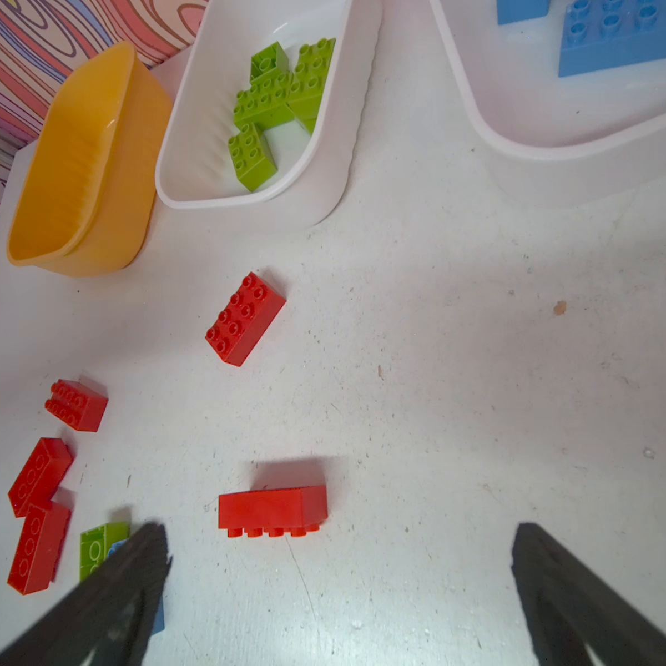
If a robot that mixes up left and right were told to grab the one on the left in this view, which of the lime green lego at 251,154 or the blue lego at 617,33 would it grab?
(1) the lime green lego (2) the blue lego
2
Looking at a see-through print of this image from the printed side, is the lime green lego at 251,154 to the left or right of the blue lego at 617,33?
(1) left (2) right
1
